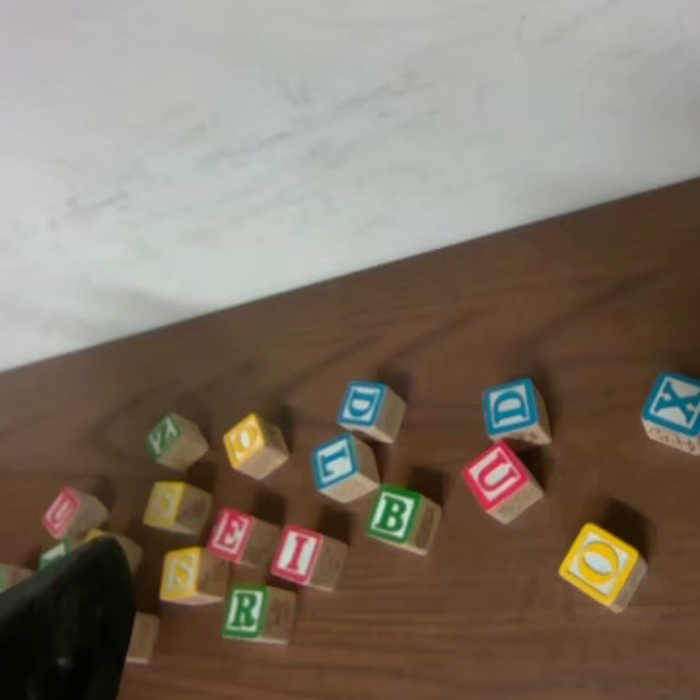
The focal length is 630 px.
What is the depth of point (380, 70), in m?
0.36
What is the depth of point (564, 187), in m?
0.43
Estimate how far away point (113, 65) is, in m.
0.36
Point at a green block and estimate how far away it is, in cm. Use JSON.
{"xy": [397, 504], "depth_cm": 36.7}
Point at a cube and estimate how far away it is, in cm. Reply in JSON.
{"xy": [683, 399], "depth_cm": 32.4}
